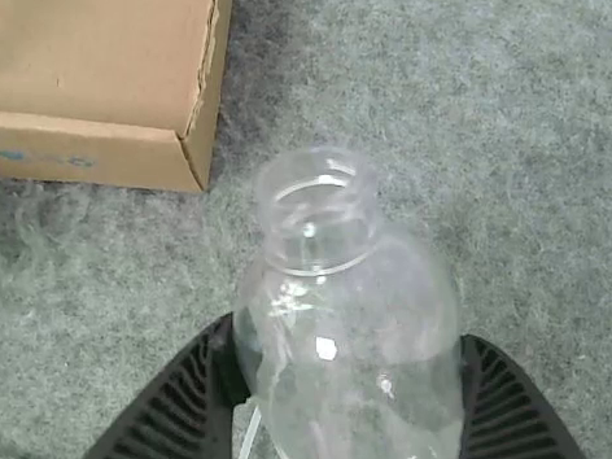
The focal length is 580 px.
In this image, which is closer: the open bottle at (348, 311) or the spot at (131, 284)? the open bottle at (348, 311)
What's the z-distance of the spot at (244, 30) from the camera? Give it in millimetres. approximately 262mm
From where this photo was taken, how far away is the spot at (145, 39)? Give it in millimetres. approximately 258mm
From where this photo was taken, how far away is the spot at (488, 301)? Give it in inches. approximately 9.0in
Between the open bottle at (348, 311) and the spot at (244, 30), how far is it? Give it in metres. approximately 0.177m
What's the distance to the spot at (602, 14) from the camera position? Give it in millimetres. approximately 266mm
